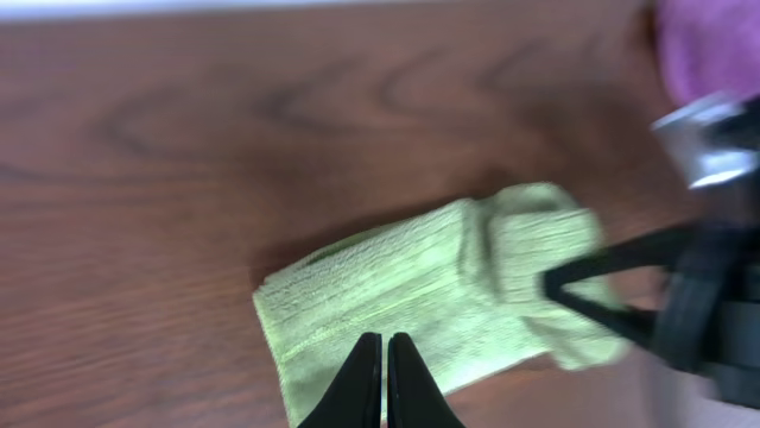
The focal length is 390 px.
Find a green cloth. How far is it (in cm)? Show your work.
Pixel: (431, 277)
Edges: (415, 218), (455, 389)
Apparent size = sqrt((455 - 415)**2 + (389 - 218)**2) = 176 px
Physical size ~ 11.8 cm
Distance = focal length * physical size / apparent size = 390 * 11.8 / 176 = 26.1 cm
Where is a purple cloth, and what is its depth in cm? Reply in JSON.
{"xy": [708, 27], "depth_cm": 38.4}
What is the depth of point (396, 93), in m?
0.325
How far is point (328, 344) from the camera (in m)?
0.244
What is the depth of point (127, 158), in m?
0.255
